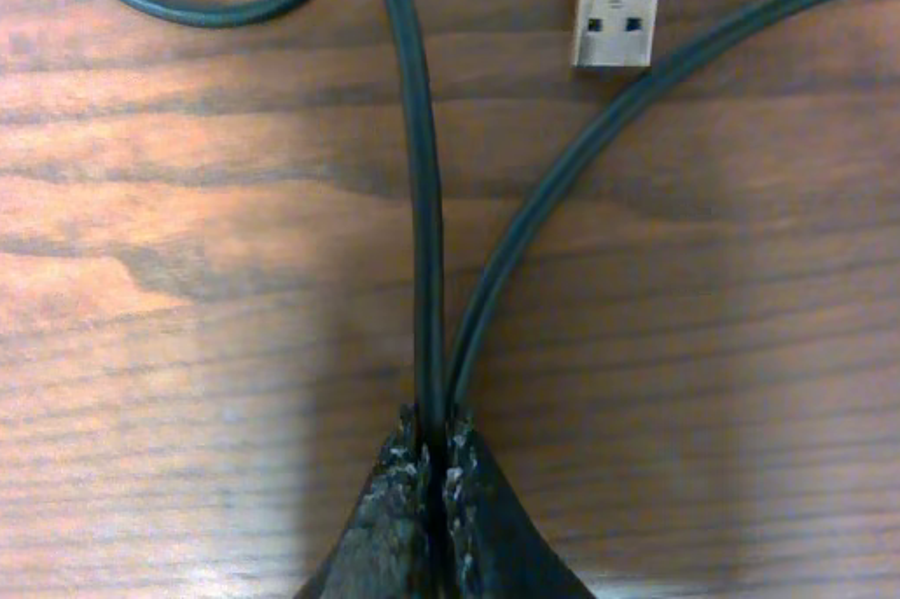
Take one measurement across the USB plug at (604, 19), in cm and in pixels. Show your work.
Physical size ≈ 1.3 cm
Edge pixels: (575, 19), (654, 19)
Apparent size = 654 - 575 = 79 px
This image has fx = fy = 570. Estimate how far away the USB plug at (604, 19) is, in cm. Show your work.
Depth = focal length · physical size / apparent size = 570 · 1.3 / 79 = 9.4 cm
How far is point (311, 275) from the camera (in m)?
0.108
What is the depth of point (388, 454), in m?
0.090
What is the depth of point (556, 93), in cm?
10.2
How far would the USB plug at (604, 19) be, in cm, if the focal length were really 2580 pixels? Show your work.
Depth = focal length · physical size / apparent size = 2580 · 1.3 / 79 = 42.5 cm
